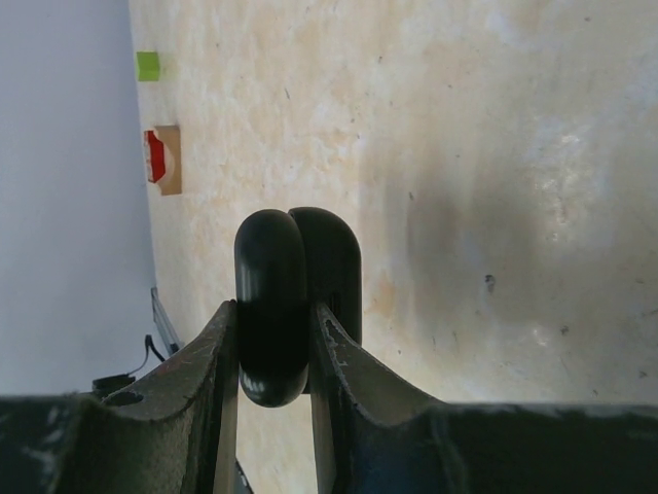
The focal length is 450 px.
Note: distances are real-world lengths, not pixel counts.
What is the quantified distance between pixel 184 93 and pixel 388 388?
0.437m

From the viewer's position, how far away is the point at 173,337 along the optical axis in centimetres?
71.3

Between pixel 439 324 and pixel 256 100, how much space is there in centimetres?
19.1

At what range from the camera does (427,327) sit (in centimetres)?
17.2

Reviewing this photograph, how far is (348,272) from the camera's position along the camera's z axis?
0.488 ft

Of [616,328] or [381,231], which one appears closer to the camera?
[616,328]

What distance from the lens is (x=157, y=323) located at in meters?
0.848

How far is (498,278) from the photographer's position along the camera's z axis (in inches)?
5.52

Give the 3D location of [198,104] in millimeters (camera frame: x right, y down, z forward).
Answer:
(-121, -132, 404)

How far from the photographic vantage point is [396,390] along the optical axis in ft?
0.259

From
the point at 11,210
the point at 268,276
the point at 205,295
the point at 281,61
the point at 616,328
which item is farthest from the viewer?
the point at 11,210

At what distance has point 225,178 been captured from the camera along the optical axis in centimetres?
36.4

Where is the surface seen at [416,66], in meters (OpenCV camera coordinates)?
(0.030, -0.063, 0.158)

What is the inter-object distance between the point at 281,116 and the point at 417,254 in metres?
0.130

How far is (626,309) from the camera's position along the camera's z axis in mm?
110

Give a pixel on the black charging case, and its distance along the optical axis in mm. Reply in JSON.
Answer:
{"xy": [271, 273], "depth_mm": 133}

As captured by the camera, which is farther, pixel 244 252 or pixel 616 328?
pixel 244 252

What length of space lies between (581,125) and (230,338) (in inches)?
3.98
